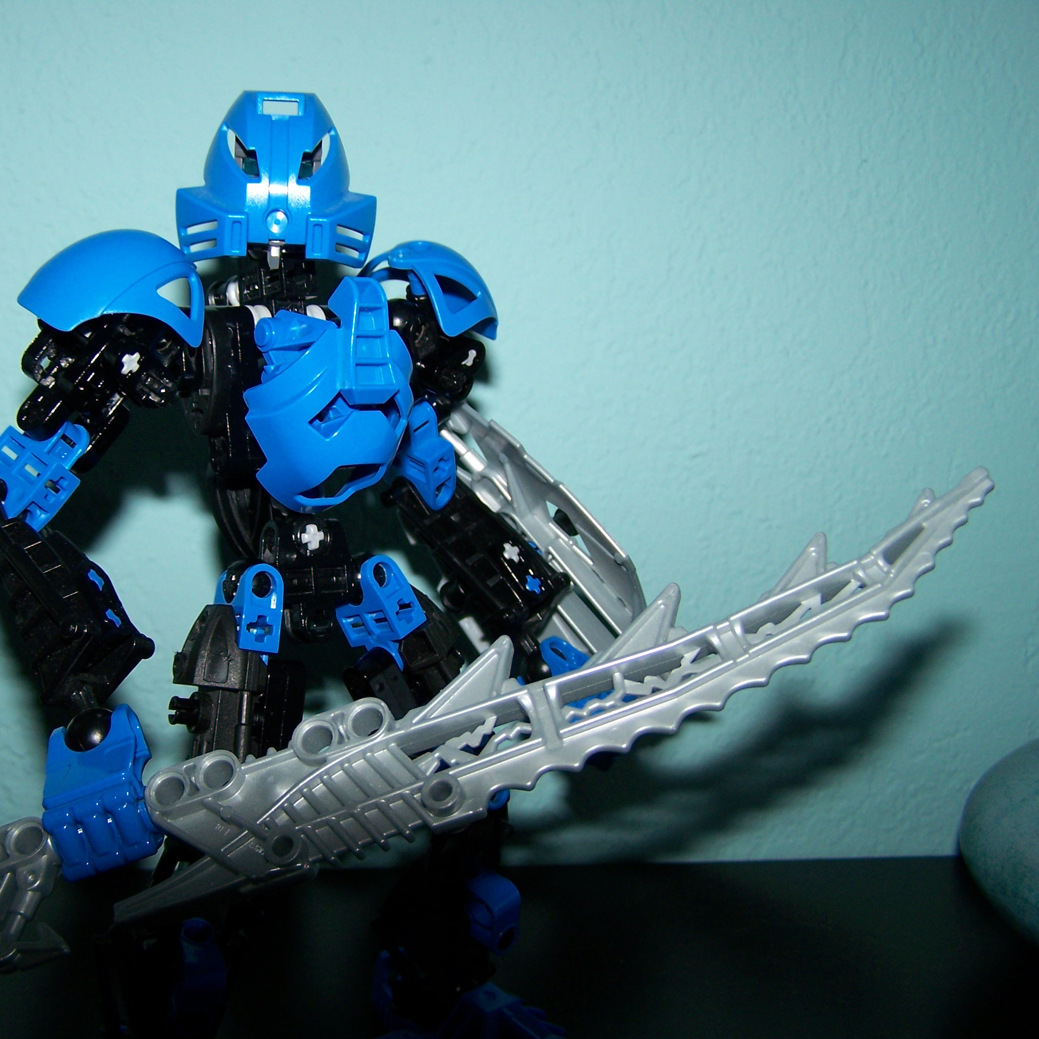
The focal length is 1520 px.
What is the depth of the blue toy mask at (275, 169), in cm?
28.5
